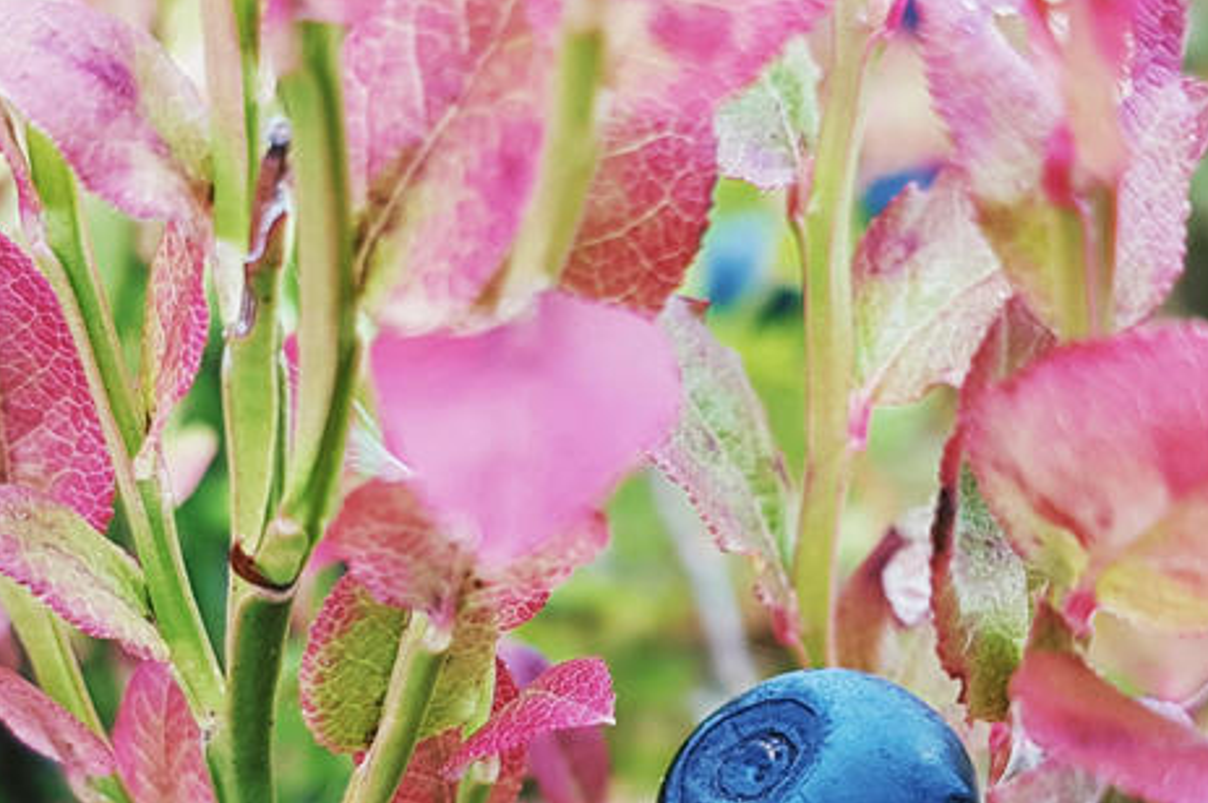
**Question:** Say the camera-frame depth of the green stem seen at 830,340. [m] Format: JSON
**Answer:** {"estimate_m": 0.067}

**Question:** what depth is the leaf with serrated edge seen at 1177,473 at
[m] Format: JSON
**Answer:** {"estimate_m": 0.056}

